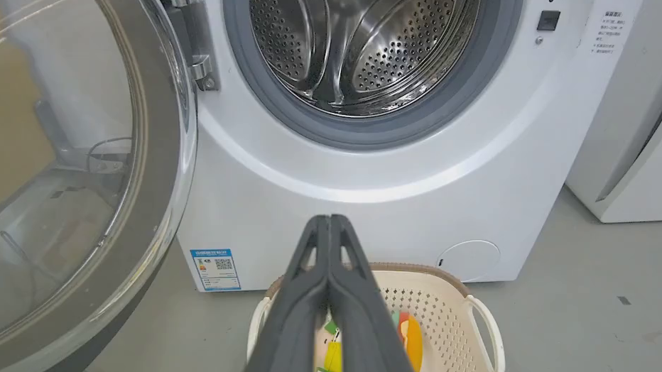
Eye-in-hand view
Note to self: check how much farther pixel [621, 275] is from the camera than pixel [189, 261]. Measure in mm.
About 91 mm
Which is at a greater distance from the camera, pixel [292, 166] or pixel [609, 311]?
Pixel [609, 311]
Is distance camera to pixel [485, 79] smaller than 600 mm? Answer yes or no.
Yes
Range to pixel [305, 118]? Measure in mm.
About 476 mm
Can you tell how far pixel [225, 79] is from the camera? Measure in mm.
About 443 mm
